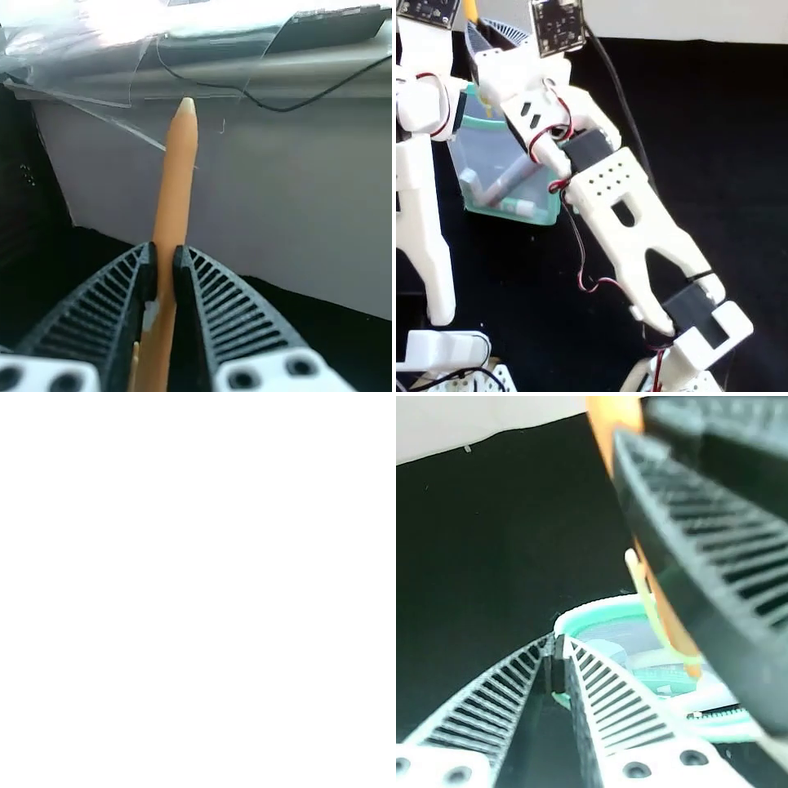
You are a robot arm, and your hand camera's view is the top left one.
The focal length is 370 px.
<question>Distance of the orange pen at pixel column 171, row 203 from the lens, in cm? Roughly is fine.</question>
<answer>14 cm</answer>
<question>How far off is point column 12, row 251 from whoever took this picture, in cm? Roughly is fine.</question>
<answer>60 cm</answer>
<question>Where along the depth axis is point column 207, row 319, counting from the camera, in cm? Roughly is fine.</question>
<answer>10 cm</answer>
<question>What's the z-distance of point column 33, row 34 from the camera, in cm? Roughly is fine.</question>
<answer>38 cm</answer>
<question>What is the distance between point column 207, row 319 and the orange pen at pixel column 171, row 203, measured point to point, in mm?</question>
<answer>58 mm</answer>
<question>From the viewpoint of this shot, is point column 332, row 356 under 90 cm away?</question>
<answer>Yes</answer>
